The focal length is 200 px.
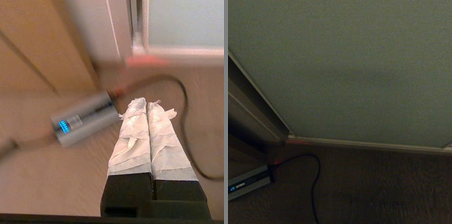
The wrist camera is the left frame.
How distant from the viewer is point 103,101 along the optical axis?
70.1cm

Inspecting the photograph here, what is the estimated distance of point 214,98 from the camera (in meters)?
0.690

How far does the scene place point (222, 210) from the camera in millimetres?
579

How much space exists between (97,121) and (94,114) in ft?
0.079

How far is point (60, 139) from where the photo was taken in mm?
683

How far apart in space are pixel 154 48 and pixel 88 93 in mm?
297

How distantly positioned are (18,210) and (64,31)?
1.943 ft

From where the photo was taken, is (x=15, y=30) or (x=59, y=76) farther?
(x=59, y=76)

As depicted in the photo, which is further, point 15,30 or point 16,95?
point 16,95

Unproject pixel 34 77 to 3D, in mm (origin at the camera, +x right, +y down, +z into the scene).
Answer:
(-255, -114, 686)

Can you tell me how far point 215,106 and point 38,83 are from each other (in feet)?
2.053

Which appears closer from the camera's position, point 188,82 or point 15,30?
point 15,30

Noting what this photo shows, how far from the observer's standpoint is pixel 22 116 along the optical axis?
2.625 feet

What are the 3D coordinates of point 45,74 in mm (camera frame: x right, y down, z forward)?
(-210, -120, 656)

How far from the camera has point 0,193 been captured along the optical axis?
720 mm

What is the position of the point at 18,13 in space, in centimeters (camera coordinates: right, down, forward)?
(-19.0, -20.3, 42.6)

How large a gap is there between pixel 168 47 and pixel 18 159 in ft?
2.212

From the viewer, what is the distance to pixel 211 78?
716 mm

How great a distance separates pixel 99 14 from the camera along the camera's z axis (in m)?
0.557

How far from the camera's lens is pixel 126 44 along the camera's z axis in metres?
0.685

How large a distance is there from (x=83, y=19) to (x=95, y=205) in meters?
0.566
